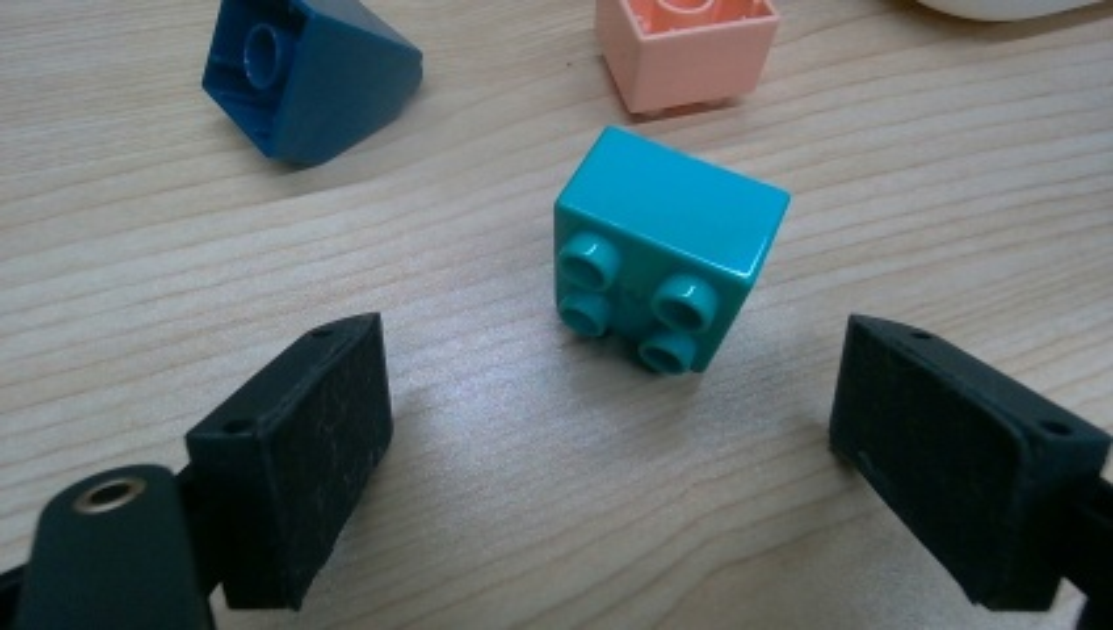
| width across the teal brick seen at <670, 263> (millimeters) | 31 |
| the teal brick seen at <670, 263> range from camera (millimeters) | 85 |
